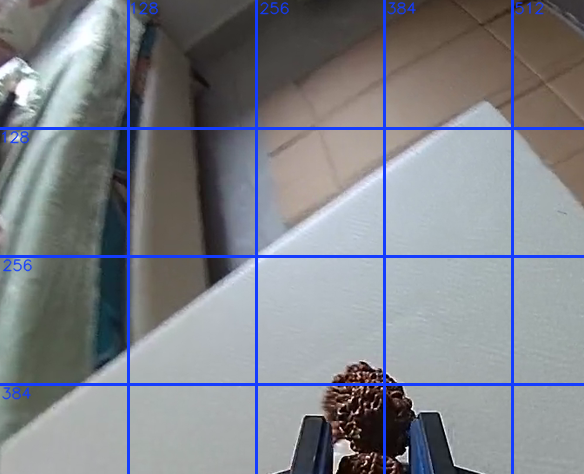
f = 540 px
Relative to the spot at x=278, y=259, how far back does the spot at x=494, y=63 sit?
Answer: Around 25.4 inches, I think.
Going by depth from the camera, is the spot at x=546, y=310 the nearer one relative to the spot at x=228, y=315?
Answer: Yep
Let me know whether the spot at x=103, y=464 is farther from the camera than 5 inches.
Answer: Yep
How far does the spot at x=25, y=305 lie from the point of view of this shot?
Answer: It's 20.2 inches away.
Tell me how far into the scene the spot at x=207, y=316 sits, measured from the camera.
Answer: It's 11.6 inches away.
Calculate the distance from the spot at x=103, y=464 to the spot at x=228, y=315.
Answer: My estimate is 4.7 inches.
